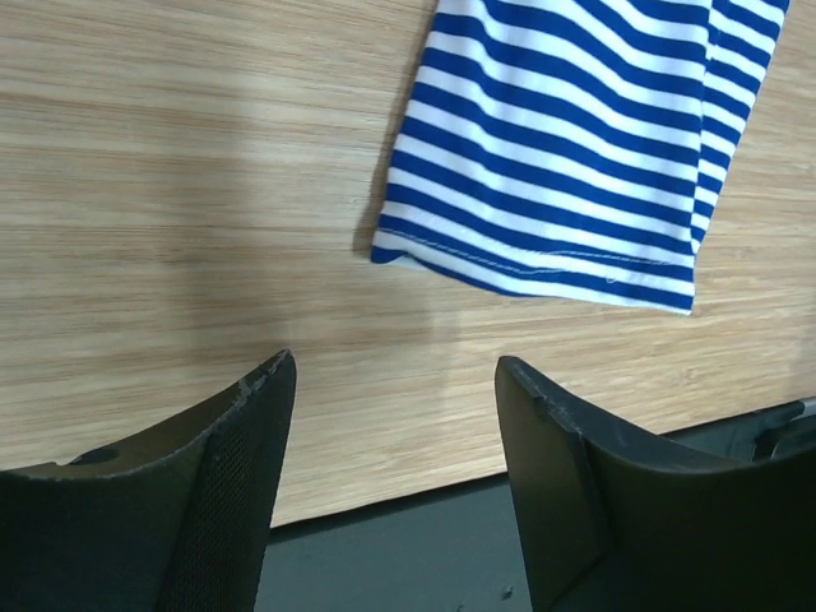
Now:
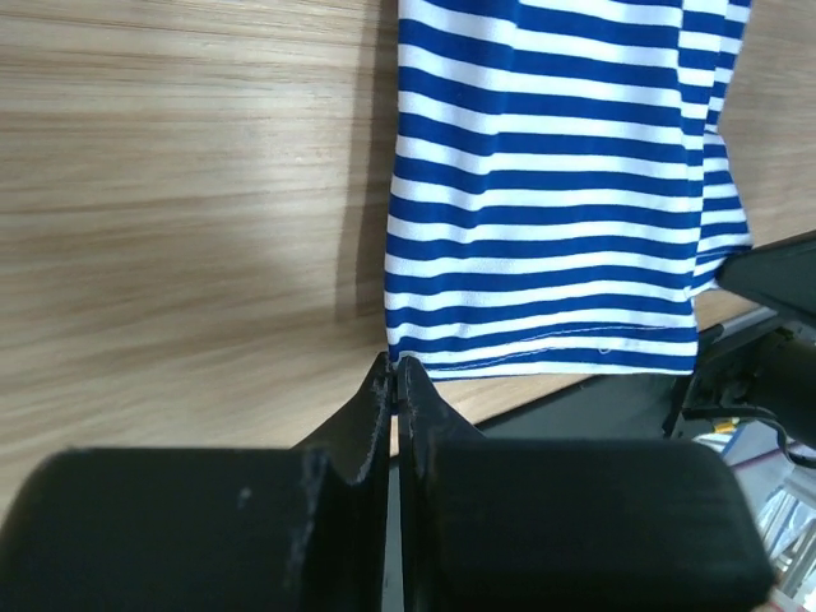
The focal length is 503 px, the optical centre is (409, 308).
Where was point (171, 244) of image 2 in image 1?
[323, 260]
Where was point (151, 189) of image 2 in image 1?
[316, 217]
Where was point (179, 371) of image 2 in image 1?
[312, 365]
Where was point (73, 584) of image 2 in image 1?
on the gripper
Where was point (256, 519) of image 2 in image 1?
on the gripper
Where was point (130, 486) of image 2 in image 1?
on the gripper
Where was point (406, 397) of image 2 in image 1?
on the gripper
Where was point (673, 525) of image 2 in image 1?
on the gripper
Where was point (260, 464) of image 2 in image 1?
on the gripper
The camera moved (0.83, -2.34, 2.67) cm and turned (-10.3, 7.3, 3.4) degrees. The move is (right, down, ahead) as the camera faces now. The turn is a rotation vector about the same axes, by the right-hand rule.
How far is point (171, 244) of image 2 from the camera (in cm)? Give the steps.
Match in image 1: (323, 260)
Lens distortion: small
Without the rotation = (323, 260) rotated by (10.3, -7.3, -3.4) degrees = (245, 171)
Shift in x = 245 − 171 = 74 px
Pixels from centre = 245 − 409 = -164 px
Depth = (focal length × move right − pixels from centre × move ahead) / shift = (503 × 0.83 − (-164) × 2.67) / 74 = (417.49 − (-437.88)) / 74 = 855.37 / 74 = 11.6 cm
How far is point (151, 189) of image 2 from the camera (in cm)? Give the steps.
Match in image 1: (316, 217)
Lens distortion: small
Without the rotation = (316, 217) rotated by (10.3, -7.3, -3.4) degrees = (232, 123)
Shift in x = 232 − 151 = 81 px
Pixels from centre = 232 − 409 = -177 px
Depth = (focal length × move right − pixels from centre × move ahead) / shift = (503 × 0.83 − (-177) × 2.67) / 81 = (417.49 − (-472.59)) / 81 = 890.08 / 81 = 11.0 cm
